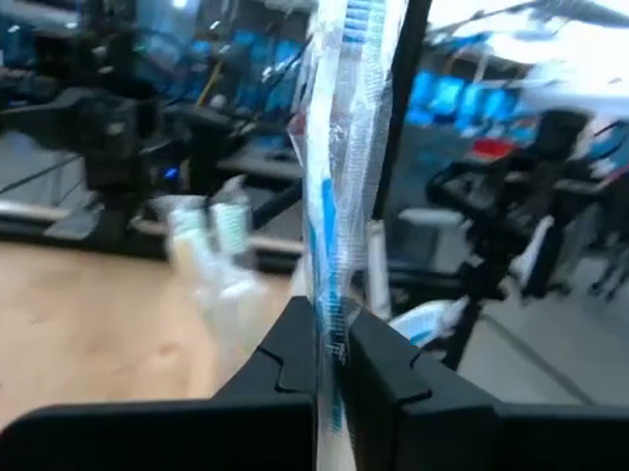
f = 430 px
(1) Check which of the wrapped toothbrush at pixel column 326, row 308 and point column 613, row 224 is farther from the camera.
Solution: point column 613, row 224
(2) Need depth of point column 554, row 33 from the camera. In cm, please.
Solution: 393.2 centimeters
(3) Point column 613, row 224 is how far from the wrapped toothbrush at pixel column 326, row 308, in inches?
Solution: 22.0 inches
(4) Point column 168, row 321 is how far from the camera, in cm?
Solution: 45.5 centimeters
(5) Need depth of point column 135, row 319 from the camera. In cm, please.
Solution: 44.0 centimeters
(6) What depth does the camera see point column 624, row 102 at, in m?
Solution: 3.970 meters
